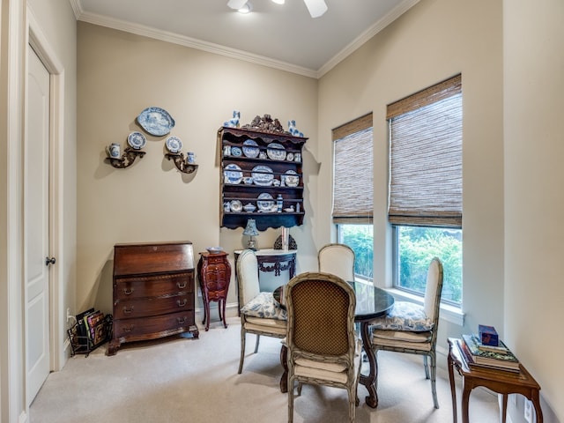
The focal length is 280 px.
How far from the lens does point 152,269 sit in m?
2.91

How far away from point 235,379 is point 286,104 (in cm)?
358

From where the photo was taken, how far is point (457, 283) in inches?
99.4

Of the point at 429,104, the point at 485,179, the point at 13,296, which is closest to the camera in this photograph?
the point at 13,296

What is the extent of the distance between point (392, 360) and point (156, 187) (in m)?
3.17

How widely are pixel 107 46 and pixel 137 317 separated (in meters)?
3.01

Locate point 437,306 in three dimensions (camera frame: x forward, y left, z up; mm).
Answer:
(2037, -1119, -681)

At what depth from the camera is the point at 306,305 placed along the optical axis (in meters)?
1.70

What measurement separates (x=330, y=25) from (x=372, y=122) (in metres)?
1.22

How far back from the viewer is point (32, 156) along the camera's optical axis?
6.84ft

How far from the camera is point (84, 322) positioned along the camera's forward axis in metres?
2.77

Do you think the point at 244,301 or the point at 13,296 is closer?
the point at 13,296

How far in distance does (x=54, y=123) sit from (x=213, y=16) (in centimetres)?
199

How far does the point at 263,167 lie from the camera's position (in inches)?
158

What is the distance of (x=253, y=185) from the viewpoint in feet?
12.8

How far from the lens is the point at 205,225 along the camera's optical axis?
12.1 ft

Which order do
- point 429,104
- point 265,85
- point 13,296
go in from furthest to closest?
point 265,85 > point 429,104 > point 13,296

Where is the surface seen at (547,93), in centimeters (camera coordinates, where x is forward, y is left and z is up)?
(136, -128, 56)

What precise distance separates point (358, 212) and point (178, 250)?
88.7 inches

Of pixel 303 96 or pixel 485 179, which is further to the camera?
pixel 303 96

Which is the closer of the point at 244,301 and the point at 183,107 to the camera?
the point at 244,301

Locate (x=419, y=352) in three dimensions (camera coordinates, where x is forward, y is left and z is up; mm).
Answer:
(2041, -994, -1013)

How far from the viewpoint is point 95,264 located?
315cm
